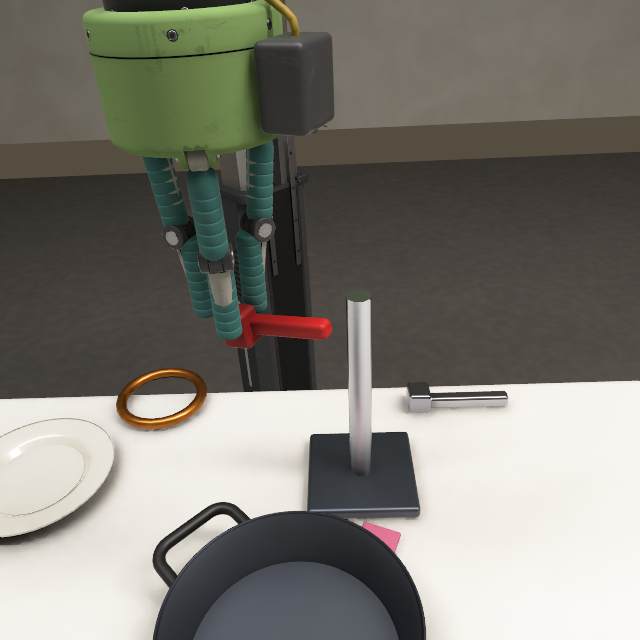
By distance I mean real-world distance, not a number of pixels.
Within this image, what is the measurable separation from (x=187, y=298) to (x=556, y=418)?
2.008 metres

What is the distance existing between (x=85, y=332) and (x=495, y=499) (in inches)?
80.06

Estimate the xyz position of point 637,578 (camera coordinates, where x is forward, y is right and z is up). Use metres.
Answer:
(0.455, 0.248, -0.202)

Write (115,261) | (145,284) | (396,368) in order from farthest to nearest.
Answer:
(115,261) → (145,284) → (396,368)

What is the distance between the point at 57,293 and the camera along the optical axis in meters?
2.531

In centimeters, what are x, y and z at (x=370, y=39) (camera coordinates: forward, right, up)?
(426.7, 37.0, 205.7)

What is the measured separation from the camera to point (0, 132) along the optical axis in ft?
15.298

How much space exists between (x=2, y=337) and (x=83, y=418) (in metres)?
1.874

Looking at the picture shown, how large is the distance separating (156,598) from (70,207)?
3.362 m

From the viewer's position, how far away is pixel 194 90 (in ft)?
0.742

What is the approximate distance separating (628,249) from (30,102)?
4343mm

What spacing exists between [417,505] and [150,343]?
180.7 centimetres

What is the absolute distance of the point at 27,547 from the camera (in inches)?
19.92

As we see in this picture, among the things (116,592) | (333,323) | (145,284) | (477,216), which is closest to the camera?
(116,592)

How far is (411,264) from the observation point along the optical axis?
102.50 inches

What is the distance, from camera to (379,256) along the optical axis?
268.6cm

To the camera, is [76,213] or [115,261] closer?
[115,261]

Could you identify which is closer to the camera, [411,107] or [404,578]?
[404,578]

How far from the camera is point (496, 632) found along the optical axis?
0.425 m

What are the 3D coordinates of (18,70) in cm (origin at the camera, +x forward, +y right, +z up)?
(441.1, -228.6, 189.2)

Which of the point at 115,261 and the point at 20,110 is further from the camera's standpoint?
the point at 20,110

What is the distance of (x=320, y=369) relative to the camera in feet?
6.508

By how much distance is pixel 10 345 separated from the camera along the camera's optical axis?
220.1 centimetres
